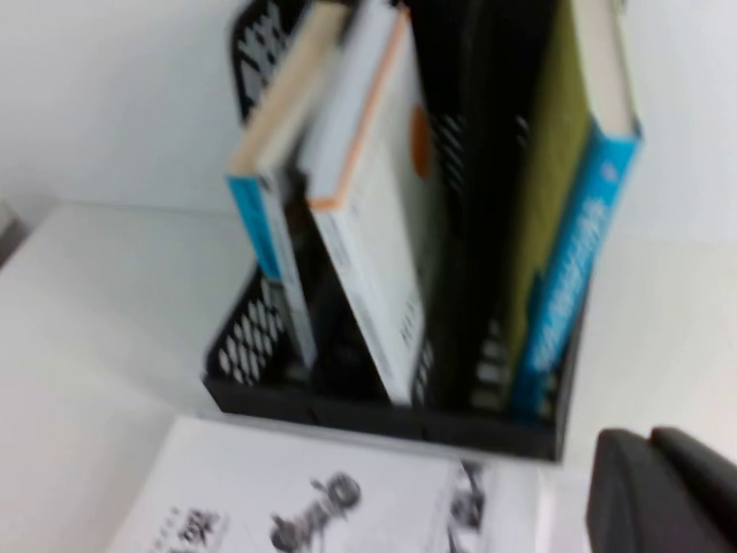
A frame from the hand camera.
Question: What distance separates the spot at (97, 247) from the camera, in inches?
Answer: 28.7 inches, roughly.

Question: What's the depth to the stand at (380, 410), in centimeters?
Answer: Estimated at 45.5 centimeters.

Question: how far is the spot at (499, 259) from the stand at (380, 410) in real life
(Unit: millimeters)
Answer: Around 181 millimeters.

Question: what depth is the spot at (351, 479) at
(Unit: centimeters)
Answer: It's 45.3 centimeters away.

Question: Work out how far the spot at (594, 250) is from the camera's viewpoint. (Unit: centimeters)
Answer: Approximately 36.2 centimeters.

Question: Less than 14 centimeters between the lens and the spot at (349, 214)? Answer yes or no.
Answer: no

